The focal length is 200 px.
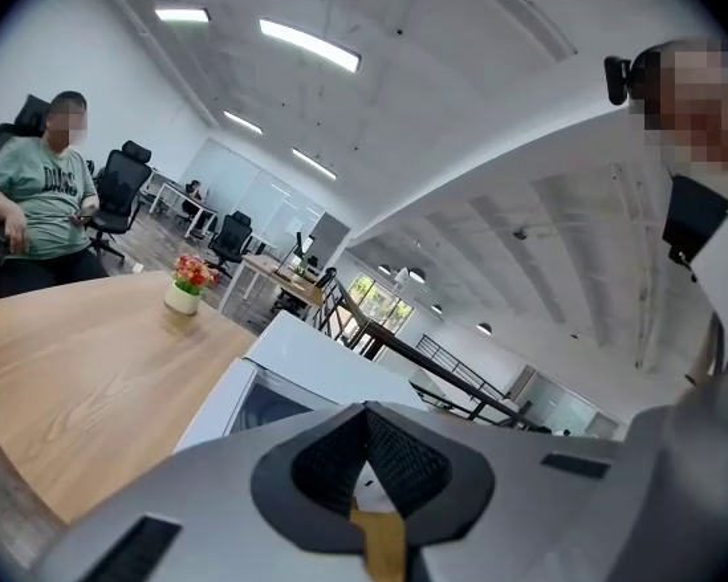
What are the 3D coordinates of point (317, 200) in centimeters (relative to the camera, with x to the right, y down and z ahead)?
(-114.7, -226.6, 473.0)

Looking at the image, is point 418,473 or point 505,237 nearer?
point 418,473

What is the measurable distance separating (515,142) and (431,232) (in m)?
3.930

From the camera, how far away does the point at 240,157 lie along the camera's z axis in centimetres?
395.6

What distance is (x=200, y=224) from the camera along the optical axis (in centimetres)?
345.7

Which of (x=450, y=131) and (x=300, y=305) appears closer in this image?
(x=450, y=131)

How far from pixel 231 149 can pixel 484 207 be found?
564.4cm

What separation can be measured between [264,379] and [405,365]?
228.71 inches

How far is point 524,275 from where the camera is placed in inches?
134.09

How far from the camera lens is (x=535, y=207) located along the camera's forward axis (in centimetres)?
218.6

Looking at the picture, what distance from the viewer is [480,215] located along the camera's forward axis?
122.23 inches

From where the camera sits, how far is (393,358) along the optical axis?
212.96 inches

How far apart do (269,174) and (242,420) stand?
5.445 metres

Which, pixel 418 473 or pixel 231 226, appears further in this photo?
pixel 231 226

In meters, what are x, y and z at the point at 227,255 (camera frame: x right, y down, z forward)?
(-2.001, -0.549, 2.593)

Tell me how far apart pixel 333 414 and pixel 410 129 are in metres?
3.429

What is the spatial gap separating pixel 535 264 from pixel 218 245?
5310 millimetres

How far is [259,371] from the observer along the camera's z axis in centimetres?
23.2

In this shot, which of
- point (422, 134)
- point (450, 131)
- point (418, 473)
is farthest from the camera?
point (422, 134)

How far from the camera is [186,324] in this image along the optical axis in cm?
49.8

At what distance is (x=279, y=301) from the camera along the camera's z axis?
124.64 inches

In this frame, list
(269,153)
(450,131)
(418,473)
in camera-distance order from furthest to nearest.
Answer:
(269,153) → (450,131) → (418,473)

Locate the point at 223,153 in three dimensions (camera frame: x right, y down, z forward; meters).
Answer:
(-3.400, -3.436, 3.783)
